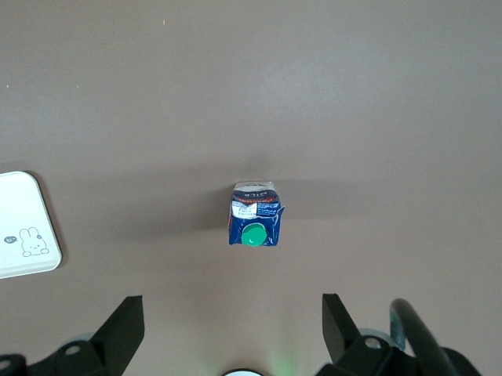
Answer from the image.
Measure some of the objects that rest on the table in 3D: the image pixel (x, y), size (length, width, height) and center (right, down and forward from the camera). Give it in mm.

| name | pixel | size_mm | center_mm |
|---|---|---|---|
| blue milk carton | [256, 207] | [70, 67, 207] | [8, 28, 506] |

